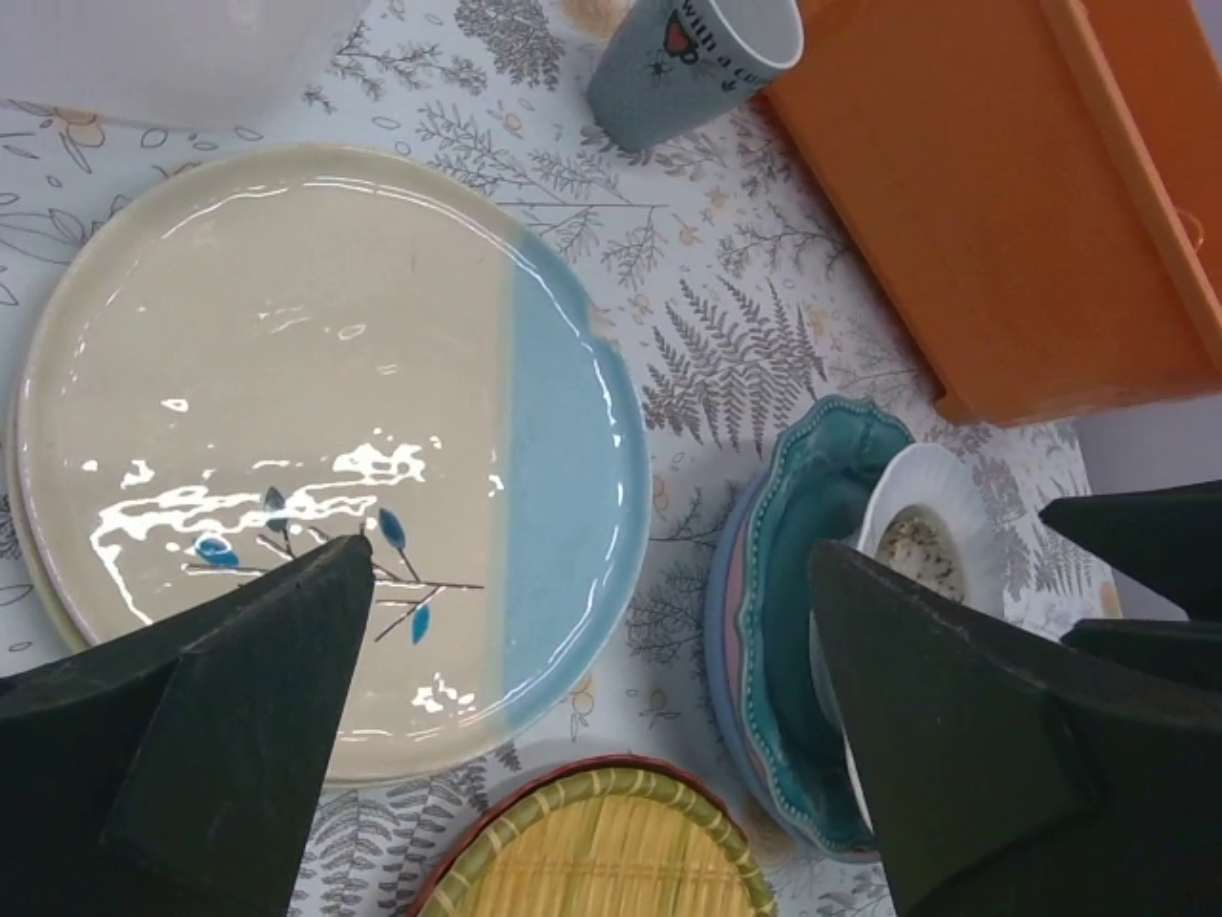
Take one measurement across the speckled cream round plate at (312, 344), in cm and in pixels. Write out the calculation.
Actual span ≈ 20.4 cm
Edges: (57, 287), (622, 612)
Apparent span = √((622 − 57)² + (612 − 287)²) = 652 px
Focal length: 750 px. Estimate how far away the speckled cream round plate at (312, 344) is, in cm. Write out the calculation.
Depth = focal length × actual span ÷ apparent span = 750 × 20.4 ÷ 652 = 23.5 cm
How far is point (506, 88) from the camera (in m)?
0.34
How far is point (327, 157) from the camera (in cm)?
25.1
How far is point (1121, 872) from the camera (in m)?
0.06
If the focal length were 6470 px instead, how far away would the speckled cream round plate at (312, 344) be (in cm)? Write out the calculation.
Depth = focal length × actual span ÷ apparent span = 6470 × 20.4 ÷ 652 = 202.4 cm
